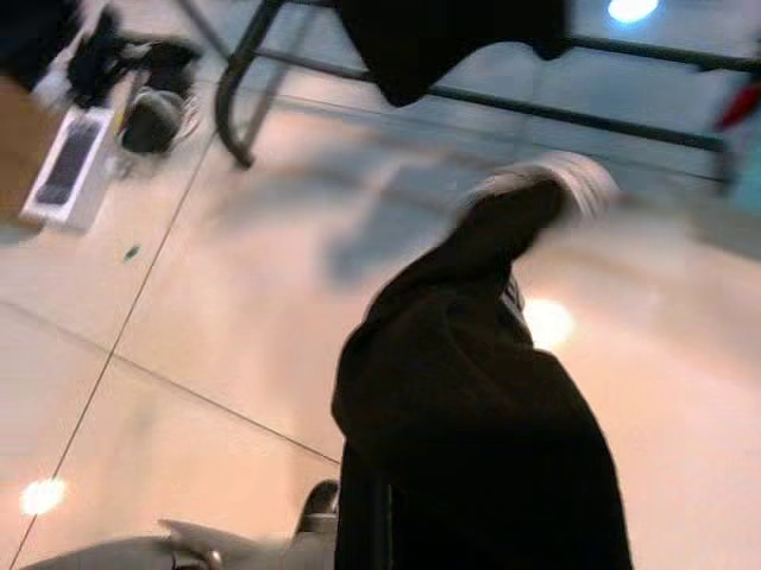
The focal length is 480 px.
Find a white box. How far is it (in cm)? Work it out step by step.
Position in the image: (69, 187)
Opposite edges: (54, 222), (105, 109)
Size in pixels = sqrt((105 - 54)**2 + (222 - 109)**2) = 124 px
Actual size ~ 24.3 cm
Depth = focal length * actual size / size in pixels = 480 * 24.3 / 124 = 94.1 cm
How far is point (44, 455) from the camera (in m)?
0.826
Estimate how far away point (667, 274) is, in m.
0.636
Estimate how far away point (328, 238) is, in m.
0.795
